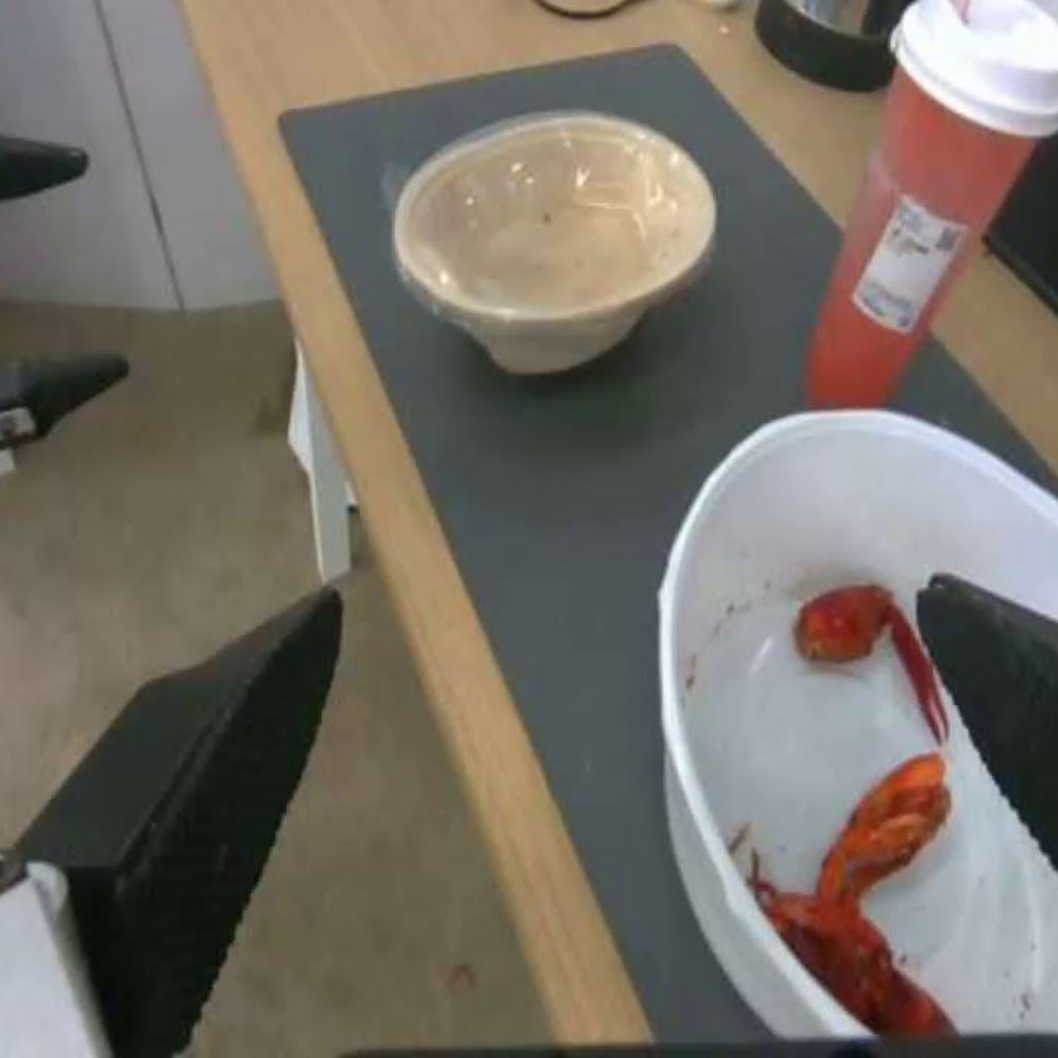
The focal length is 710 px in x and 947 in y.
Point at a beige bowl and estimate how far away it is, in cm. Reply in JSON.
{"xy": [547, 229], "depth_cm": 49.9}
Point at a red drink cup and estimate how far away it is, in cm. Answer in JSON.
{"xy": [988, 78], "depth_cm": 33.6}
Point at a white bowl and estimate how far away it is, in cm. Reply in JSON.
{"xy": [826, 501], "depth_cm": 36.9}
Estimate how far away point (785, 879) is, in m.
0.330
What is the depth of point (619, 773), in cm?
34.7
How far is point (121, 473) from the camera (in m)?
1.340
